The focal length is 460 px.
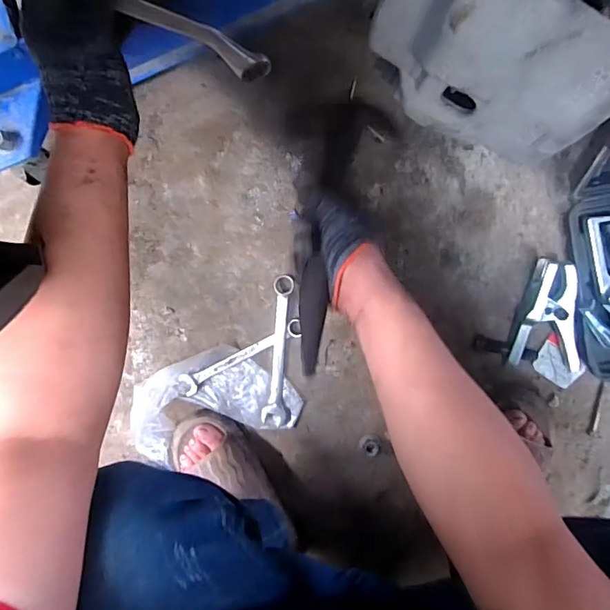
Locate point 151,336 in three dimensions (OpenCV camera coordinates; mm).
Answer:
(-234, 48, 699)

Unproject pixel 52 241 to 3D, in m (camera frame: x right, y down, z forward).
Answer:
(-0.185, -0.047, 0.335)

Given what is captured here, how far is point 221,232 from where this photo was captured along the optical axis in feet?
2.195

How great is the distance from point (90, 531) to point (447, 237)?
21.22 inches

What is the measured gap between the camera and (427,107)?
293 mm

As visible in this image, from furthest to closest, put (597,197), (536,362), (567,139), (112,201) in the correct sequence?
(536,362) → (597,197) → (112,201) → (567,139)

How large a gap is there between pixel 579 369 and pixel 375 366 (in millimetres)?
360

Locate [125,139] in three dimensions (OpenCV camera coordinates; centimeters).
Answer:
(-14.6, -13.5, 37.4)

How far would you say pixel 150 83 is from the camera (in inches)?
26.47

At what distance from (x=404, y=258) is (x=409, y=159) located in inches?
5.39

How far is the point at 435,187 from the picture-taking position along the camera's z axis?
64.0cm

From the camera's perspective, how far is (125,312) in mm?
376

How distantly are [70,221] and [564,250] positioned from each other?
1.955 feet

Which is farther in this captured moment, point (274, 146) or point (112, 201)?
point (274, 146)

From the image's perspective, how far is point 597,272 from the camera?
586mm

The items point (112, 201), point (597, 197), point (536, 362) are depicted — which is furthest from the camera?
point (536, 362)

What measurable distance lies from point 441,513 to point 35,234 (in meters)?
0.374

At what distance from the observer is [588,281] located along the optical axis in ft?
1.940

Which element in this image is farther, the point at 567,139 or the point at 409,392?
the point at 409,392

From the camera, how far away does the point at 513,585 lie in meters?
0.301

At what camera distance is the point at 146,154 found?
2.218 ft

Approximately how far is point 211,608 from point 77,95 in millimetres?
382

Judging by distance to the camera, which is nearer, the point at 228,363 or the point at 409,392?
the point at 409,392
